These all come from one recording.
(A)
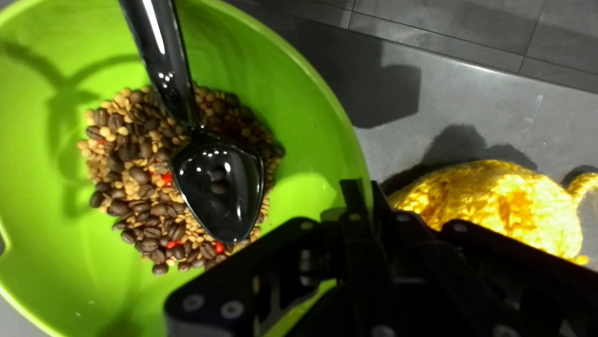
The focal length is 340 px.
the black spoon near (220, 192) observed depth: 194 millimeters
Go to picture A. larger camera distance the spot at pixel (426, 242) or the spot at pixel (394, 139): the spot at pixel (394, 139)
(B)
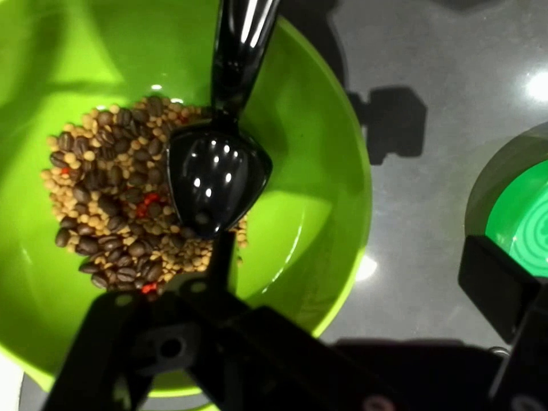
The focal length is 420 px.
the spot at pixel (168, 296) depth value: 118 millimeters
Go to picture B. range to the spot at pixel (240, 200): 210 millimeters
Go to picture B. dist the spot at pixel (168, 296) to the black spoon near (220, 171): 94 millimeters
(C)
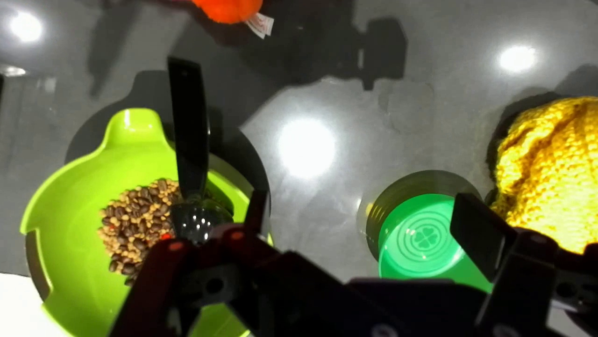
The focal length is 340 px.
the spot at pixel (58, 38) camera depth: 287 millimeters
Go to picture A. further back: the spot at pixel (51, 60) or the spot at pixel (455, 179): the spot at pixel (455, 179)
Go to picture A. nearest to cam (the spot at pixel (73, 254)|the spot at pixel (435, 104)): the spot at pixel (73, 254)
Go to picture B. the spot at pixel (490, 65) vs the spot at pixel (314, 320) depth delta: 49 millimeters
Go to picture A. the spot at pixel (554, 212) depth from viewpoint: 232 millimeters
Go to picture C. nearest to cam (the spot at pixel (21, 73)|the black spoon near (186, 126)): the black spoon near (186, 126)
